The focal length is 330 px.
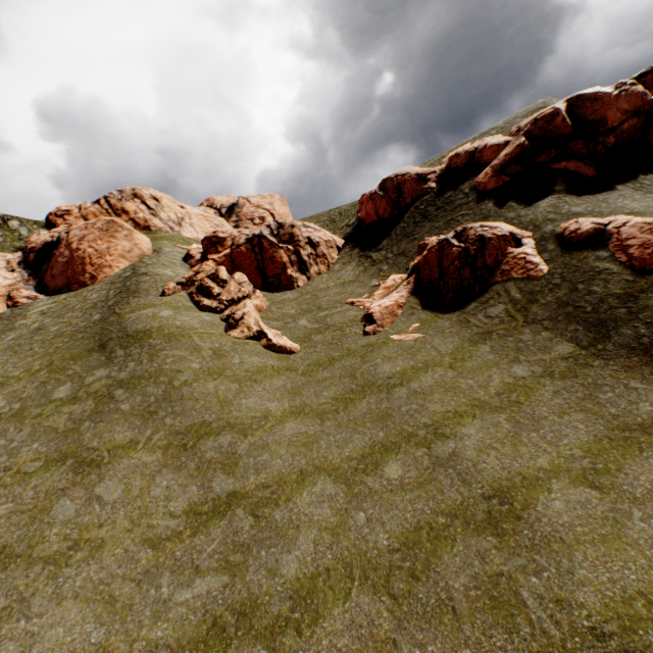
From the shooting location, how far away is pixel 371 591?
26.5 feet

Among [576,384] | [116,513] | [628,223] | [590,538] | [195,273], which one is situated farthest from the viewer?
[195,273]

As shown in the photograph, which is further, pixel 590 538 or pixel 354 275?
pixel 354 275

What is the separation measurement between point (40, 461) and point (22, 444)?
1.61m

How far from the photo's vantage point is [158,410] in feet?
46.0

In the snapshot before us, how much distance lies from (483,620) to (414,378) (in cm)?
821

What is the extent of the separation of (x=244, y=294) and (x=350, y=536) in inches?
658

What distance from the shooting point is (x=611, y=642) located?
6.19 meters

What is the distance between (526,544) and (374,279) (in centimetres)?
1851

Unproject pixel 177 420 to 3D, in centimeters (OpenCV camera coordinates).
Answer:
(-626, 395, 1367)

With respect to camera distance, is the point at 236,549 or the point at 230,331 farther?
the point at 230,331

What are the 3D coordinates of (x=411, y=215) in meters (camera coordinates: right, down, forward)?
(7.06, -9.18, 27.06)

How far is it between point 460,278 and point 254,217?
162 ft

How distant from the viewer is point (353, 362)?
640 inches

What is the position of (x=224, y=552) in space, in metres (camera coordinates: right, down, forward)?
(-2.95, 6.56, 9.48)

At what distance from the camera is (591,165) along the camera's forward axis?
19016 mm

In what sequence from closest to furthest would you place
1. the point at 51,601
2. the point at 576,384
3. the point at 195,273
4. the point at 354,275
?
the point at 51,601 → the point at 576,384 → the point at 195,273 → the point at 354,275

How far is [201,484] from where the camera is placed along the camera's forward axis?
37.5 ft

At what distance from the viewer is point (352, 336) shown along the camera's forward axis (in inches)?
728

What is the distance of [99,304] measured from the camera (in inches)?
868

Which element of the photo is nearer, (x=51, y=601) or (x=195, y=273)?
(x=51, y=601)

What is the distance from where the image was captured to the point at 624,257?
1376 cm

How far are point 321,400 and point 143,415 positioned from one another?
7.63 meters
